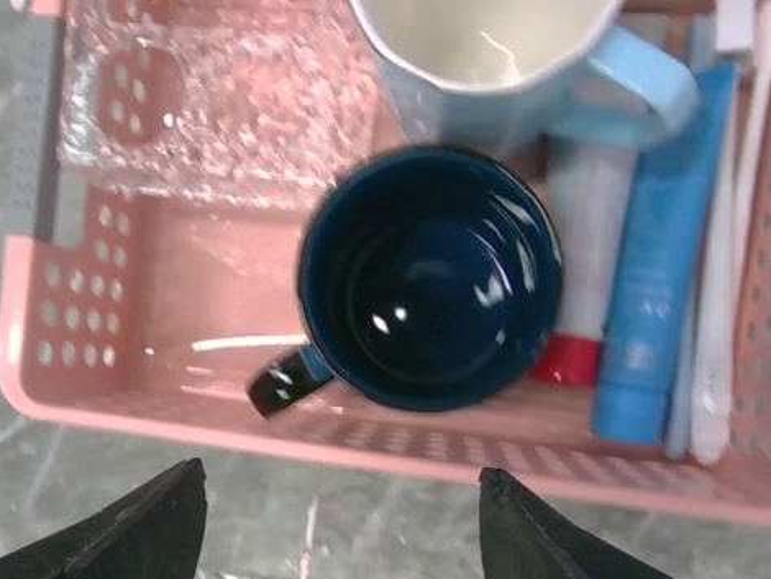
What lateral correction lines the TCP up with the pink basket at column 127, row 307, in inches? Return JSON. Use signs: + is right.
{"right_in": -4.1}
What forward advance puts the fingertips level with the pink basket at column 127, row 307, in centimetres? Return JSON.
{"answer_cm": 15.6}
